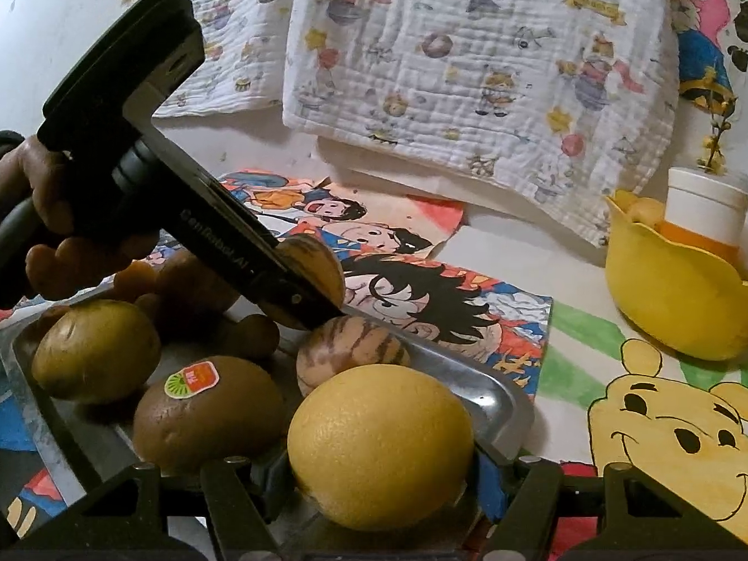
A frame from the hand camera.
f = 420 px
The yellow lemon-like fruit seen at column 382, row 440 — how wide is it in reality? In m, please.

0.051

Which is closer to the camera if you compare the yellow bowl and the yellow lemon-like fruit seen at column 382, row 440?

yellow lemon-like fruit

